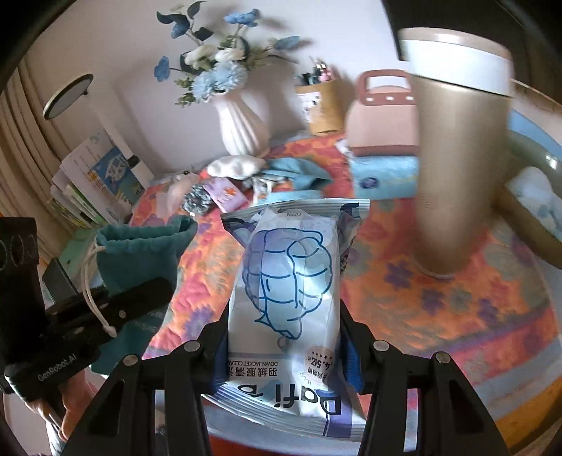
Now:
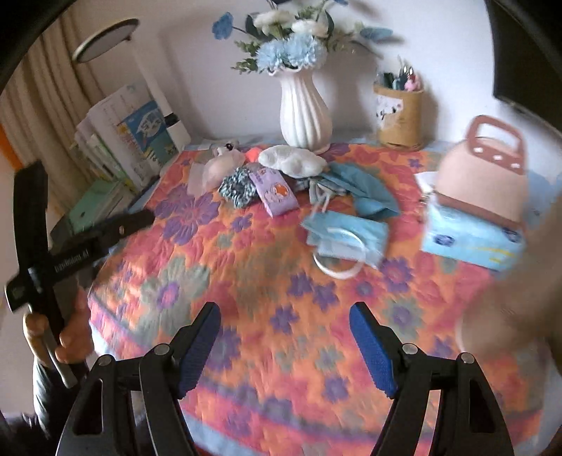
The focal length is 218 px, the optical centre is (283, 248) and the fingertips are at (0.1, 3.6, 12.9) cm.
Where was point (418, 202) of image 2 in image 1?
[343, 165]
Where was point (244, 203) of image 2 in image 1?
[204, 211]
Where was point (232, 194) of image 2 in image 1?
[193, 206]
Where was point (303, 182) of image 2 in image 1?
[248, 181]
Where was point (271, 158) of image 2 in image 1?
[217, 168]
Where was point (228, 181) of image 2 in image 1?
[187, 197]
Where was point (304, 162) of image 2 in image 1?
[244, 164]
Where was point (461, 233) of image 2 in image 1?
[380, 170]
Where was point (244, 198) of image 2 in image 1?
[203, 207]
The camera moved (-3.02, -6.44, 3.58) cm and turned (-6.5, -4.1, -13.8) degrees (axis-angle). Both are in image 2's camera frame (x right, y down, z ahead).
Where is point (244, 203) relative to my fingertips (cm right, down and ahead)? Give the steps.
Match in image 1: (204, 211)
Lens distortion: too large to triangulate
Estimated depth ~ 31.2 cm
Right of the camera ~ -5.7 cm
Down from the camera ~ -6.7 cm
Offset = (right, down, depth) - fingertips = (-5.7, -6.7, 31.2) - (0.1, 3.6, 12.9) = (-5.8, -10.3, 18.3) cm
Between the fingers? no
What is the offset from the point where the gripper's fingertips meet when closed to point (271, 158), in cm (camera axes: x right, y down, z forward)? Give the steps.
Match in image 1: (217, 168)
Lens distortion: too large to triangulate
Estimated depth ~ 28.2 cm
Right of the camera ~ -1.7 cm
Down from the camera ~ -12.5 cm
Offset = (right, down, depth) - fingertips = (-1.7, -12.5, 28.2) - (0.1, 3.6, 12.9) = (-1.8, -16.1, 15.3) cm
Between the fingers? no
